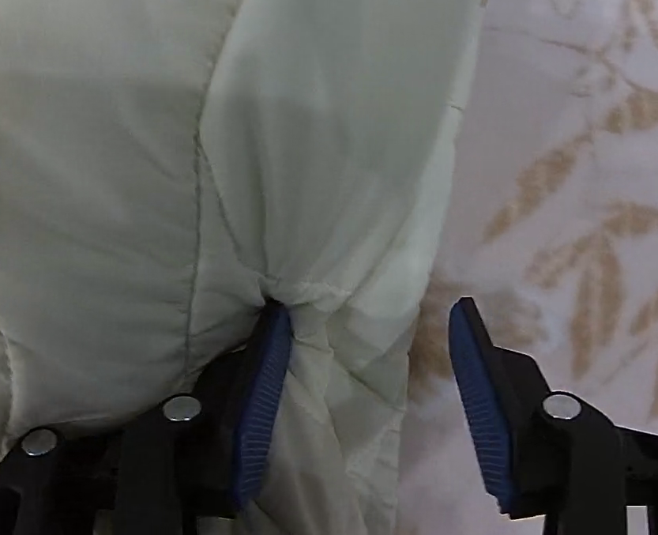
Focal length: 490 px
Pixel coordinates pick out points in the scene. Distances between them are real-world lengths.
pixel column 304, row 417 to pixel column 385, row 486 straight line: 45mm
depth of pixel column 385, row 486: 132mm
true distance pixel column 479, row 106 to pixel column 622, row 51: 60mm
distance camera to pixel column 604, row 88: 136mm
far object pixel column 291, row 524 vs pixel column 479, row 106: pixel column 479, row 106
